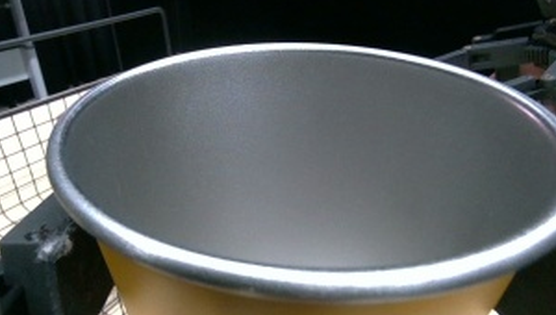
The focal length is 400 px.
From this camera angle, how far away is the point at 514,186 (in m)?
0.08

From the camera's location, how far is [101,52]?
2423mm

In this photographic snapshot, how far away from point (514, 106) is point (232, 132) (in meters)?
0.07

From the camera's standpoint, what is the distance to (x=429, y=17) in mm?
1059

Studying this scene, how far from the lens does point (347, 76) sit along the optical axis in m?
0.12

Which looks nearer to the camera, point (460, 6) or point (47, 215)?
point (47, 215)

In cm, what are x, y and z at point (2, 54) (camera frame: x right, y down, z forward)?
(-124.1, -46.4, 172.1)

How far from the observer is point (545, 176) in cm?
6.9

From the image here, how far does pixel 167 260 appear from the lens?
4.5 cm

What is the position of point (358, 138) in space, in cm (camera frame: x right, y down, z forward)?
(2.4, -0.6, 12.2)

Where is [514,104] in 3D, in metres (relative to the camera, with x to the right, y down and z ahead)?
(0.048, -0.011, 0.084)

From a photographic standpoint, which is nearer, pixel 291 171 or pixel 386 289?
pixel 386 289

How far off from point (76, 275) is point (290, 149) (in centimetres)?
7.6

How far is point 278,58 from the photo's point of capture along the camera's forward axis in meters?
0.13

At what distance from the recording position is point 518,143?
8.1cm

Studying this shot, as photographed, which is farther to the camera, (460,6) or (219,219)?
(460,6)

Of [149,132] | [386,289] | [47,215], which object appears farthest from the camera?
[149,132]

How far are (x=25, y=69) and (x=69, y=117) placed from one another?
2133 mm

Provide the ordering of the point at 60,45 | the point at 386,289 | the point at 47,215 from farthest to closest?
the point at 60,45, the point at 47,215, the point at 386,289

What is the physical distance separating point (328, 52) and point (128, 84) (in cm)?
6.2

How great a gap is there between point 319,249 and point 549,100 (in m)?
0.27

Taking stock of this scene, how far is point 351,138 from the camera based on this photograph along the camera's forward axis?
0.12 meters

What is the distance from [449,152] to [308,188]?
0.05m
